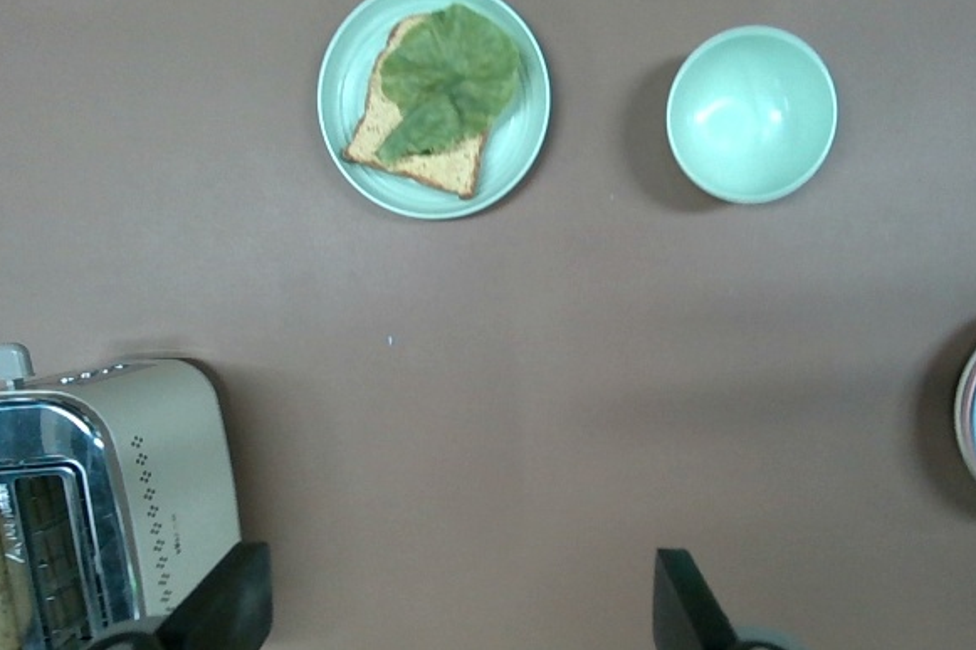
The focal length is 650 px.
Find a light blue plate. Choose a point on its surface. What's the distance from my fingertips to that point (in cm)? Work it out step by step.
Where the fingertips would meet: pixel (463, 584), depth ≈ 16.4 cm
Light blue plate: pixel (516, 138), depth ≈ 56.8 cm
Ahead = object depth − fingertip depth = 56.8 − 16.4 = 40.4 cm
Right of the fingertips ≈ 2.1 cm
Down from the fingertips ≈ -23.7 cm
Straight-line distance = √(ahead² + right² + down²) = √(40.4² + 2.1² + (-23.7)²) = 46.9 cm
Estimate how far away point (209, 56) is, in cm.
57.6
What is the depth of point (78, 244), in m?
0.599
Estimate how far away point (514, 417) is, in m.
0.604
